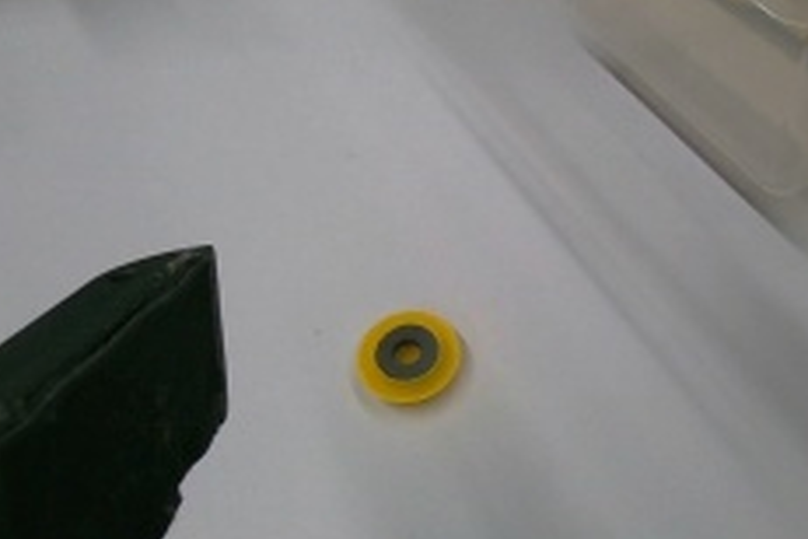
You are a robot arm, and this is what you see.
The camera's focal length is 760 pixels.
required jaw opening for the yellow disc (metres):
0.029
